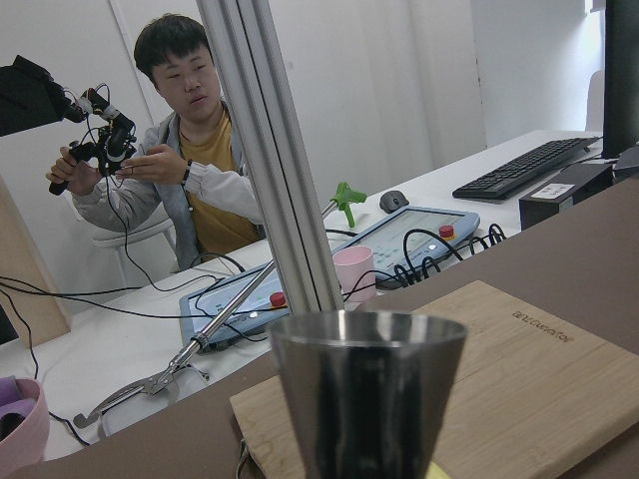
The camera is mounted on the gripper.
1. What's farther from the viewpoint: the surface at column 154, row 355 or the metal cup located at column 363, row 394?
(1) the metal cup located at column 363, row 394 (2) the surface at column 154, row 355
(2)
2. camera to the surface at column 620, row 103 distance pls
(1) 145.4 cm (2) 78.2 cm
(2)
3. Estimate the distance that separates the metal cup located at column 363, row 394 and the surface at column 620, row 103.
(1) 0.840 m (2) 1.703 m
(1)
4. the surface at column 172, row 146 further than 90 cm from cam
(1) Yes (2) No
(1)
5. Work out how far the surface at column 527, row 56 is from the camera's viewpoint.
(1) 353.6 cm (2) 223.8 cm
(2)
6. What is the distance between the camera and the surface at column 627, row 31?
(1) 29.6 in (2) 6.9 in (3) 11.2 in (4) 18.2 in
(1)
